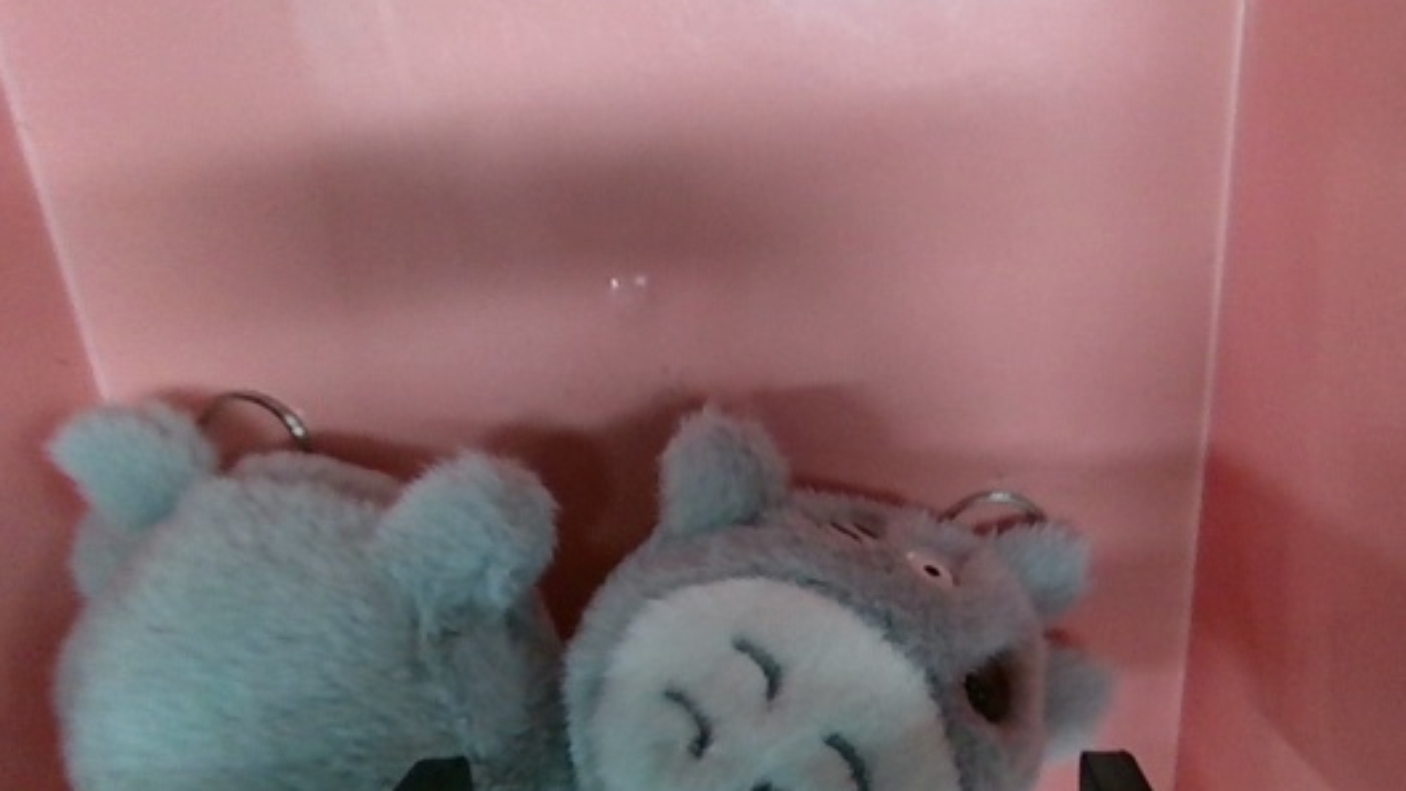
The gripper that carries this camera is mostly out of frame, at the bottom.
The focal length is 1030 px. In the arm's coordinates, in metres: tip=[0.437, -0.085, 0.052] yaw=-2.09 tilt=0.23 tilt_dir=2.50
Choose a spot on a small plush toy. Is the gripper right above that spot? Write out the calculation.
Small plush toy: at (823, 694)
Spot straight below the gripper: (776, 773)
Error right in the picture ≈ 0.008 m
Error up in the picture ≈ 0.018 m
Picture right, in the arm's axes = (cos(yaw), sin(yaw)) = (cos(-2.09), sin(-2.09)) = (-0.496, -0.868)
Picture up, in the arm's axes = (-sin(yaw), cos(yaw)) = (0.868, -0.496)
Move = error right × picture right + error up × picture up = 0.008 × (-0.496, -0.868) + 0.018 × (0.868, -0.496) = (0.012, -0.016) m
Target = tip + move = (0.437, -0.085) + (0.012, -0.016) = (0.449, -0.101) m
Length of the move = √(0.012² + (-0.016)²) = 0.02000 m
Lined up (within 0.02 m)? 0.02000 ≥ 0.02, so no
